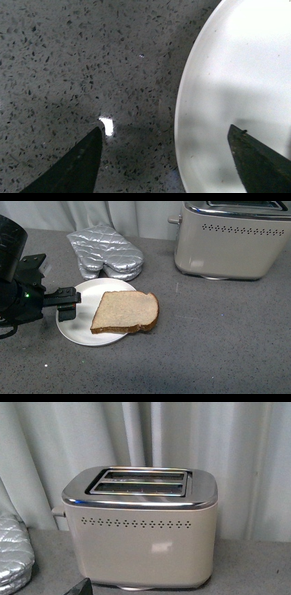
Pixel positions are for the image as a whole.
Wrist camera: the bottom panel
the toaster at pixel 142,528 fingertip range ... 320 millimeters.
